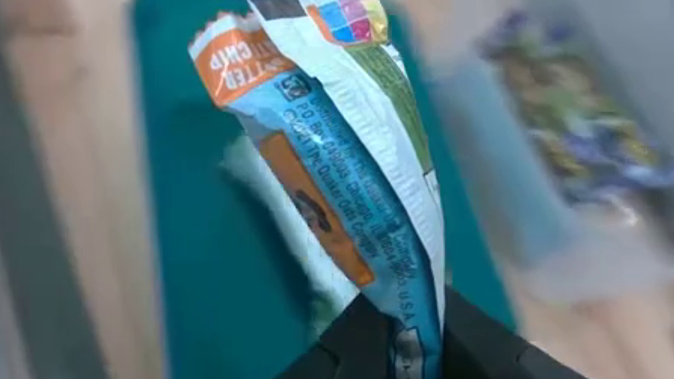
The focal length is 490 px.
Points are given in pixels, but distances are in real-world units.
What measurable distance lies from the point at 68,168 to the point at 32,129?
2.7 cm

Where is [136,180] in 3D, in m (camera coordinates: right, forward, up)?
(-0.098, 0.244, 0.004)

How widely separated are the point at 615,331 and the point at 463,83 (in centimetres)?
17.2

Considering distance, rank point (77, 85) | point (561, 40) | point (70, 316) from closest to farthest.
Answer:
point (70, 316)
point (77, 85)
point (561, 40)

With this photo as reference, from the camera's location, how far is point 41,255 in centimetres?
21.7

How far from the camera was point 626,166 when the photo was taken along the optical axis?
0.296 meters

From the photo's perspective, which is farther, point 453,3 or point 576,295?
point 453,3

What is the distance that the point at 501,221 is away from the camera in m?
0.279

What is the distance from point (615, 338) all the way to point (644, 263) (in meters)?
0.057

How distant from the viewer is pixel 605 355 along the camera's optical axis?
0.268 meters

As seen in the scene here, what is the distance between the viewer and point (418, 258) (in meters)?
0.083

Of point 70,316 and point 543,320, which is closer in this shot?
point 70,316

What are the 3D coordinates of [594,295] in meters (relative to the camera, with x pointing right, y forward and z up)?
(0.153, 0.280, -0.062)

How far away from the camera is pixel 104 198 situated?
23.6cm

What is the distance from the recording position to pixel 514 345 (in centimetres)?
7.3

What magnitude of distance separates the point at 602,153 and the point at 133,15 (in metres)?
0.268

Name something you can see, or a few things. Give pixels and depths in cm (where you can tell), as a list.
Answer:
- tray (177,169)
- blue-and-orange crinkled foil-wrapped flat bar (327,141): 8.4 cm

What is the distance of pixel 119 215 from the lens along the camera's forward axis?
23.4 centimetres
